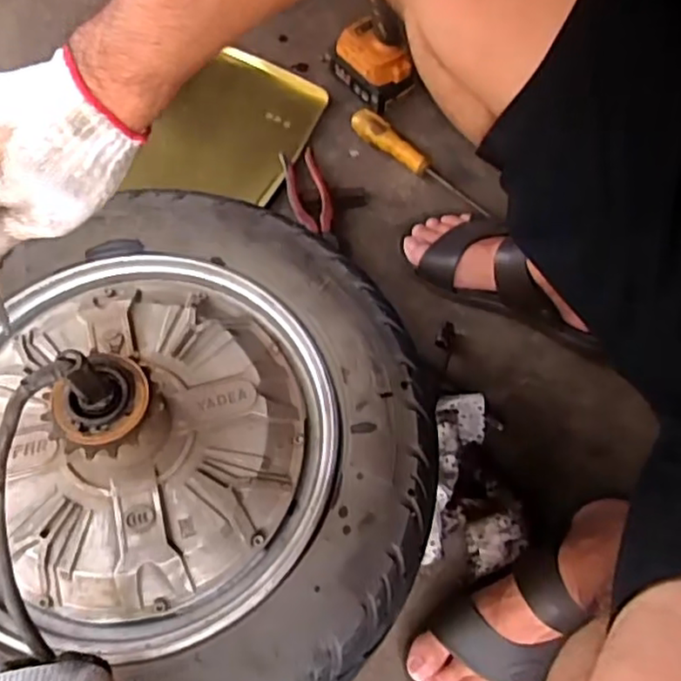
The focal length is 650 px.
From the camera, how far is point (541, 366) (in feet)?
2.295

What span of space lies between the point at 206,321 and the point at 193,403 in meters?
0.058

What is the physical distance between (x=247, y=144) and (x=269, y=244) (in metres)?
0.404

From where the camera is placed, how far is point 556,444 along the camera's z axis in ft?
2.148

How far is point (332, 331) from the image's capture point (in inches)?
17.73

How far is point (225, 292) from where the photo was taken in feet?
1.585

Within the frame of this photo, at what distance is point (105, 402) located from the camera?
0.355 m

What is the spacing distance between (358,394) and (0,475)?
21.2 cm

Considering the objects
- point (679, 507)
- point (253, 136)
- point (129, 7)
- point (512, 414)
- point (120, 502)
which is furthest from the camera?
point (253, 136)

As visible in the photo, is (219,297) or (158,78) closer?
(158,78)

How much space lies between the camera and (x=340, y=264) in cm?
47.3

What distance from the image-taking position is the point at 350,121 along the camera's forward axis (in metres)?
0.821

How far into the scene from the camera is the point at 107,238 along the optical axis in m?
0.474

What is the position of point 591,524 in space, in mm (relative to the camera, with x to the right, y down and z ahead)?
(210, 154, 541)

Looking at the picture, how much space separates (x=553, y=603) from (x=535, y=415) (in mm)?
202

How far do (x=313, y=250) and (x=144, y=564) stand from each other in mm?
239

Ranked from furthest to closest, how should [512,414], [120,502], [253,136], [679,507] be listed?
[253,136] > [512,414] > [120,502] > [679,507]

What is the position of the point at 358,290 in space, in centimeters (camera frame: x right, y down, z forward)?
(1.3, -3.6, 46.5)

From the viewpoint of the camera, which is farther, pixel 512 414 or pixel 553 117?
pixel 512 414

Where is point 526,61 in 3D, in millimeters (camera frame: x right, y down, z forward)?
(113, -170, 395)

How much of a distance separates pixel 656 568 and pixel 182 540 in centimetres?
25.5

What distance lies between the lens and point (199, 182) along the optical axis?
2.677ft

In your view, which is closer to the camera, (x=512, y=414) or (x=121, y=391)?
(x=121, y=391)
